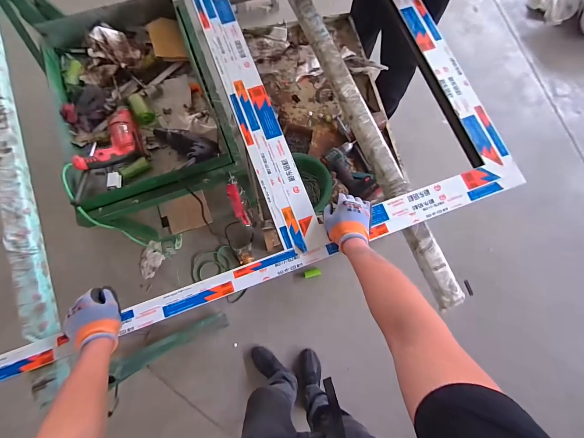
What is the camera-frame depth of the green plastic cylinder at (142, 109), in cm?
89.2
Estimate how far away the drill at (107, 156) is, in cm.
83.1
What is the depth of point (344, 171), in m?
0.894
